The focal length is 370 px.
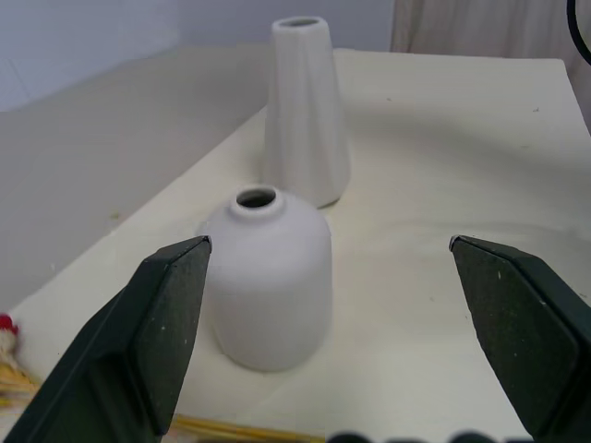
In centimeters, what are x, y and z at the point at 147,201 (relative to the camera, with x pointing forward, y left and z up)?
(34.8, 14.3, 2.2)

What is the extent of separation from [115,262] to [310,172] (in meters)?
0.171

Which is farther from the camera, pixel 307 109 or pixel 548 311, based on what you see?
pixel 307 109

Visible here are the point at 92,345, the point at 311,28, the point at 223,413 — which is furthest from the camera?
the point at 311,28

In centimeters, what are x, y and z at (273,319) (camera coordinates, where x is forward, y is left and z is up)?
(18.5, 1.1, -4.8)

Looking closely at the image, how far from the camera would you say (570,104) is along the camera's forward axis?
45.8 cm

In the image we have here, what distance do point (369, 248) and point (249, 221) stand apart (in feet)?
0.429

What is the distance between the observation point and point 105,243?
0.302 m

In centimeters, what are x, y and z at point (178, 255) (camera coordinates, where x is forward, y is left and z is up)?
(8.3, 2.7, -0.7)

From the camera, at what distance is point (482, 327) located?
89 millimetres

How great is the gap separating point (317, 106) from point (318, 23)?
57 millimetres

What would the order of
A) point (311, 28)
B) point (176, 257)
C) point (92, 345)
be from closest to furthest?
1. point (92, 345)
2. point (176, 257)
3. point (311, 28)

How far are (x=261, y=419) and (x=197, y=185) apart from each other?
24.3 cm

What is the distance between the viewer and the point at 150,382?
65 mm

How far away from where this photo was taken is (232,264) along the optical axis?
0.168 metres

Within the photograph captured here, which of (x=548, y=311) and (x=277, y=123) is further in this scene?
(x=277, y=123)

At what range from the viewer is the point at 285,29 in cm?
24.8

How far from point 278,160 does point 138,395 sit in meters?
0.250

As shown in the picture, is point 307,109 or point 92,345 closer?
point 92,345

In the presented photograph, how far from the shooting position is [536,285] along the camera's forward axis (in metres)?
0.070

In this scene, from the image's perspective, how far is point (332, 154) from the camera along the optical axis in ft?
0.998

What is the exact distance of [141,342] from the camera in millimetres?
62

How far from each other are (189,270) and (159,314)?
2.0 centimetres
